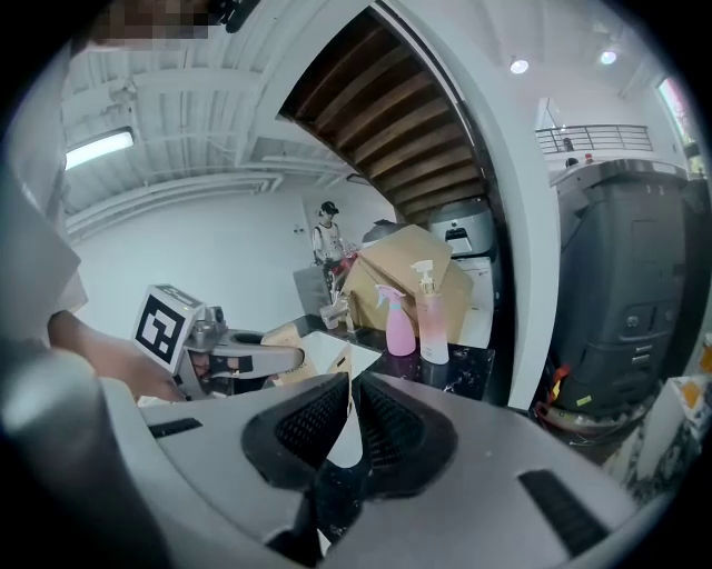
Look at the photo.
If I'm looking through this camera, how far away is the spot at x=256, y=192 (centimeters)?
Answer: Around 230.1 centimeters.
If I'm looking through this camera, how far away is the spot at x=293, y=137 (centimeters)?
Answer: Around 155.9 centimeters.
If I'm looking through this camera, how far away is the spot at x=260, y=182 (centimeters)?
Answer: Around 213.4 centimeters.
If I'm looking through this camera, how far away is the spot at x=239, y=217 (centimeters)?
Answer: Around 216.2 centimeters.
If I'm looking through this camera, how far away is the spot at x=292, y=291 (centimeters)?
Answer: Around 273.7 centimeters.
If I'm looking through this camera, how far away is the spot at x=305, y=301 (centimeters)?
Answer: Around 144.2 centimeters.
